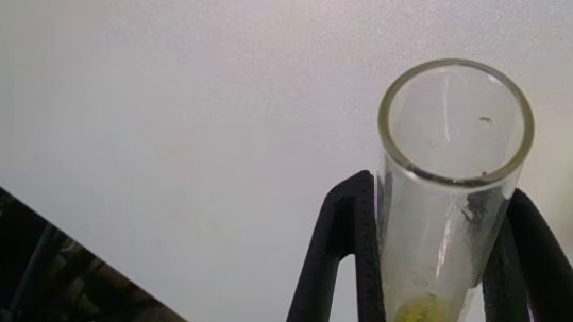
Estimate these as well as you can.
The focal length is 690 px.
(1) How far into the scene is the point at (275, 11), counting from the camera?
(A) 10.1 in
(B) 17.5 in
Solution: (A) 10.1 in
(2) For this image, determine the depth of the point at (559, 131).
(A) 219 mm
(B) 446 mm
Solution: (A) 219 mm
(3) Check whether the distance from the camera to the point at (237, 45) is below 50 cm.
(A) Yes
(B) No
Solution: (A) Yes
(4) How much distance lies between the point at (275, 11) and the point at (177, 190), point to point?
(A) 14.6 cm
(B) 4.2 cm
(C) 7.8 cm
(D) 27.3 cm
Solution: (A) 14.6 cm
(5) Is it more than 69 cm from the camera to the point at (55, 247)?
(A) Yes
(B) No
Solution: (A) Yes
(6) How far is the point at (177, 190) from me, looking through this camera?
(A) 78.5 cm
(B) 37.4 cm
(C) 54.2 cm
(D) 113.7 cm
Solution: (B) 37.4 cm
